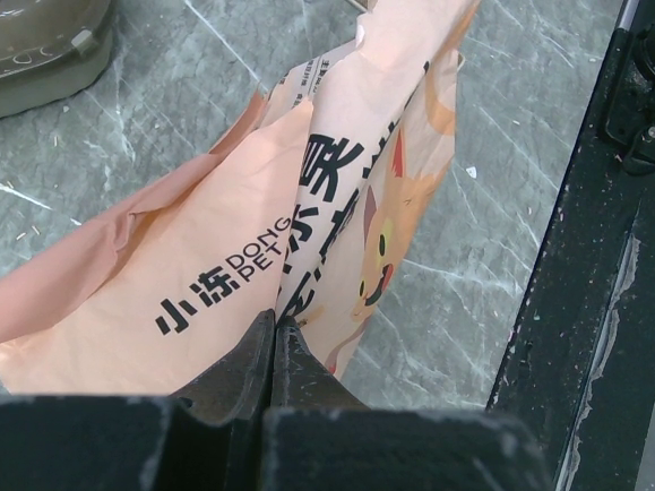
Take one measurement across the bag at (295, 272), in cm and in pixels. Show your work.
Real size ≈ 11.6 cm
Opposite edges: (208, 153), (352, 351)
Size in the image = √((352 − 208)² + (351 − 153)²) = 245 px
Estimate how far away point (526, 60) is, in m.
0.375
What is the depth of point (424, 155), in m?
0.220
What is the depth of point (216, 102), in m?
0.329
